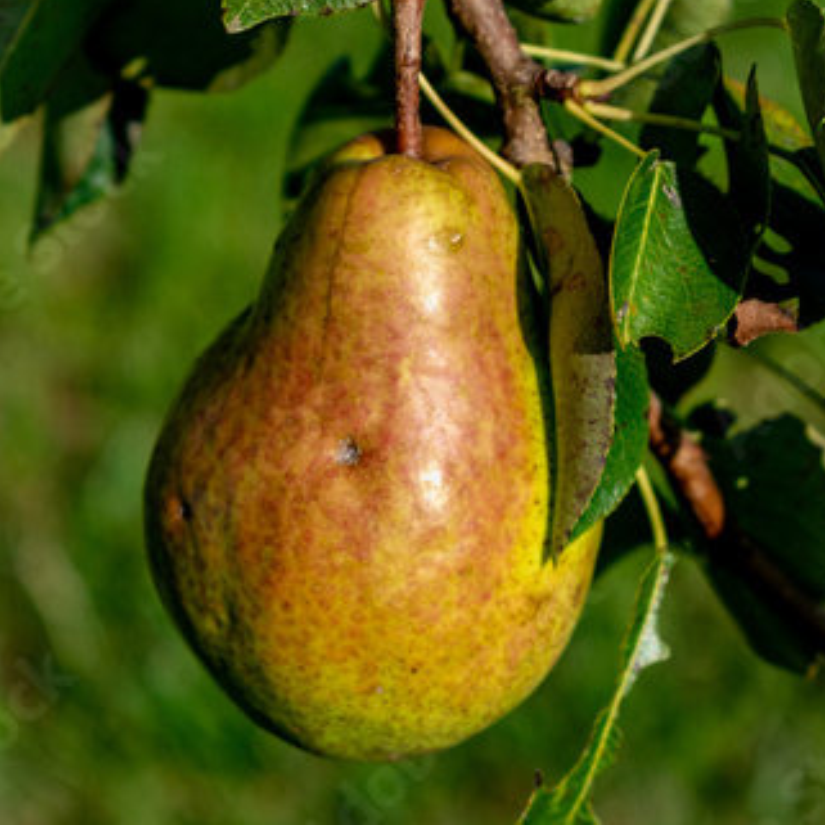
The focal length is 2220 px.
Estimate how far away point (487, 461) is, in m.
0.35
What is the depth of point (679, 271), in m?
0.34
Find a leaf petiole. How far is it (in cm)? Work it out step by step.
Position in the image: (466, 132)
Endpoints: (417, 75), (517, 186)
Apparent span = √((517 − 417)² + (186 − 75)²) = 149 px
Real span ≈ 2.5 cm
Depth = focal length × real span ÷ apparent span = 2220 × 2.5 ÷ 149 = 37.2 cm
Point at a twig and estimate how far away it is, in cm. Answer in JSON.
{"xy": [746, 551], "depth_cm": 40.9}
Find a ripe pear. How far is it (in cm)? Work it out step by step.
Position in the image: (373, 469)
Endpoints: (348, 756), (389, 134)
Apparent span = √((389 − 348)² + (756 − 134)²) = 623 px
Real span ≈ 10.2 cm
Depth = focal length × real span ÷ apparent span = 2220 × 10.2 ÷ 623 = 36.3 cm
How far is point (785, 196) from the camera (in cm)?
38.1
